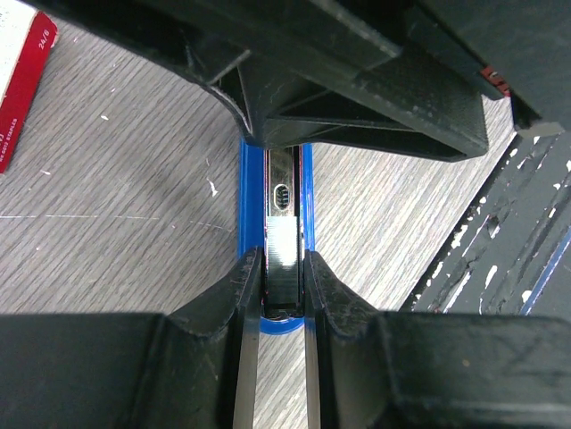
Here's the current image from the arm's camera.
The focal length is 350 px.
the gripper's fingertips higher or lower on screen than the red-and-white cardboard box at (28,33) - Lower
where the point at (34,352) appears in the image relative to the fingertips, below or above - Below
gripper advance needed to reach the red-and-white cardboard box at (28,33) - 6 cm
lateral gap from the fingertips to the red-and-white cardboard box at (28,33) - Left by 10 cm
